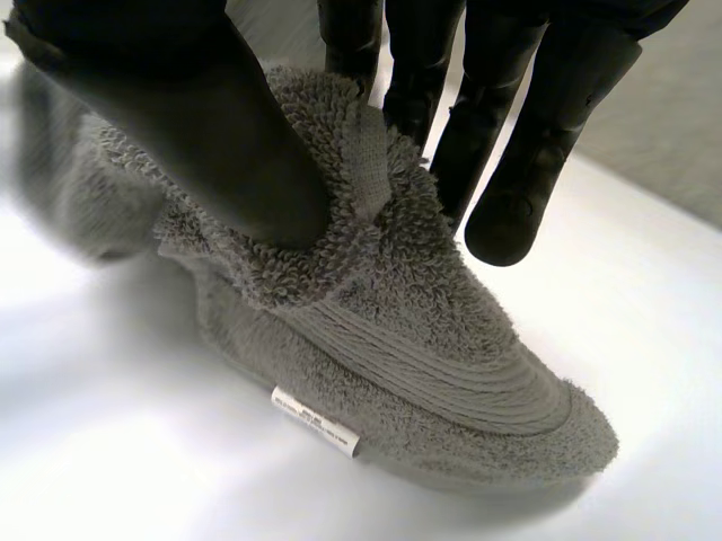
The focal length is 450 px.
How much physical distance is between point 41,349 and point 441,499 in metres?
0.217

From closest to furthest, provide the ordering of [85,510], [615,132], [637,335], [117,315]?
1. [85,510]
2. [117,315]
3. [637,335]
4. [615,132]

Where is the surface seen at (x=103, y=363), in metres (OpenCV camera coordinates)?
(-0.132, 0.051, 0.230)

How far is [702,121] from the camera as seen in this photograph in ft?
1.842

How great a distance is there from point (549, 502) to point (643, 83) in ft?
1.994

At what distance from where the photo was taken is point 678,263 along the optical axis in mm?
476

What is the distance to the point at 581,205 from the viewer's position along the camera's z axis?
0.547 meters

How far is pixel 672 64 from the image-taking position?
57.4cm

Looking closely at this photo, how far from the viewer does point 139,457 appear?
0.201 meters

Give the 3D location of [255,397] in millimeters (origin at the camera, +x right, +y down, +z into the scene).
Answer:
(-53, 68, 231)

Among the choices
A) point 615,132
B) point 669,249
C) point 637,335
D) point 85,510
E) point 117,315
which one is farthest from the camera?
point 615,132

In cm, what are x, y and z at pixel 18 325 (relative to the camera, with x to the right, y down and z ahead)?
(-18.3, 3.2, 23.8)

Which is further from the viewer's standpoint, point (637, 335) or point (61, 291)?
point (637, 335)

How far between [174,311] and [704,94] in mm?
666

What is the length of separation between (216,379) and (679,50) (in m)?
0.681

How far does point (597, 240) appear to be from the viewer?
1.588ft

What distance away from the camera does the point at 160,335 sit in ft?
0.812

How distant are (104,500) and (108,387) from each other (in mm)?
56

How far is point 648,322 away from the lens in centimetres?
38.1

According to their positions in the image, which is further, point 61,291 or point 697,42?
point 697,42

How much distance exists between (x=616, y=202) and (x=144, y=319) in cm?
57.5

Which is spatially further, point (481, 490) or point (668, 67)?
point (668, 67)

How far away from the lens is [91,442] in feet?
0.661
